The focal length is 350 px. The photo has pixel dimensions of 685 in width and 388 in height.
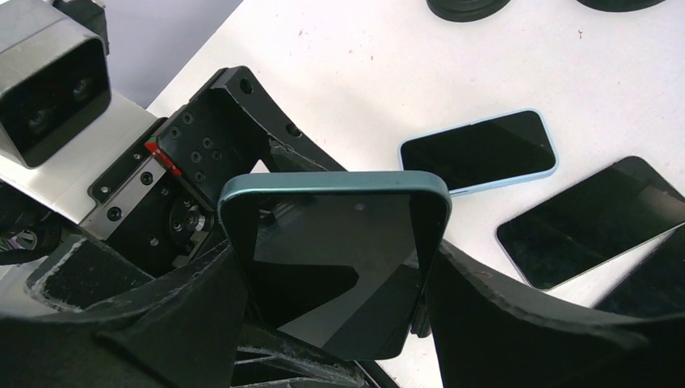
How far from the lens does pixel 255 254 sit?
120mm

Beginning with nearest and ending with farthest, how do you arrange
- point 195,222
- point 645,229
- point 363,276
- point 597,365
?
point 597,365 < point 363,276 < point 195,222 < point 645,229

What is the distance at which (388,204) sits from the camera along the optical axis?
10.8cm

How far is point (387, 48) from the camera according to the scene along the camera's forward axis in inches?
18.19

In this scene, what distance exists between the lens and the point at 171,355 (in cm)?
7.5

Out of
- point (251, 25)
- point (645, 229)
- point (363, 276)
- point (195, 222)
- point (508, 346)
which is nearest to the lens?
point (508, 346)

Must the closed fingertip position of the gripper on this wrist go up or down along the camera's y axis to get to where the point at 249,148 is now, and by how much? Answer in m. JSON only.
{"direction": "up", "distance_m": 0.045}

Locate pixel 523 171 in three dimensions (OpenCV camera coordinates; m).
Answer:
(0.181, -0.025, 0.347)

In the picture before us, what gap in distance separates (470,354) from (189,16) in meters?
0.68

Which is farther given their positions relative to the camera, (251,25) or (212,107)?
(251,25)

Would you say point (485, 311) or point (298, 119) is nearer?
point (485, 311)

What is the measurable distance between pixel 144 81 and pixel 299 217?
635 mm

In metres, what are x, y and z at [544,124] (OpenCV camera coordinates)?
(0.207, -0.074, 0.355)

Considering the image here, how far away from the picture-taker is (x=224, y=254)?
114 mm

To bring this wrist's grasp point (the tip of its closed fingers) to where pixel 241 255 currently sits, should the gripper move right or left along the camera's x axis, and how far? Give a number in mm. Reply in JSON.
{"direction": "left", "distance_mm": 34}

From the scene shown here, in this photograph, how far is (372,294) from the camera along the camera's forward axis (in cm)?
13.5

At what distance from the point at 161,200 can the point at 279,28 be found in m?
0.47

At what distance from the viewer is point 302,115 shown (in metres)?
0.47

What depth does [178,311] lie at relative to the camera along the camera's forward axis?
7.9 cm

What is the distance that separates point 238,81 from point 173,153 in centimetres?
4.9

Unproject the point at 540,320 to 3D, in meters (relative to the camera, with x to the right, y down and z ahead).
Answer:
(0.035, 0.022, 0.062)

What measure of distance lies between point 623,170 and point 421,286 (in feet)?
1.00

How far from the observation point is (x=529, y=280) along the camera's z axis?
1.045 feet

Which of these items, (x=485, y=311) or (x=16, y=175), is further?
(x=16, y=175)

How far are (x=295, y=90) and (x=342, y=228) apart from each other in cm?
41.5

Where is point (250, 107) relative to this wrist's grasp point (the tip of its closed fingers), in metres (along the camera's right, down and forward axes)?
(-0.046, -0.063, 0.028)

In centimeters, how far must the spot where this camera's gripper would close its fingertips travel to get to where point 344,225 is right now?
3.7
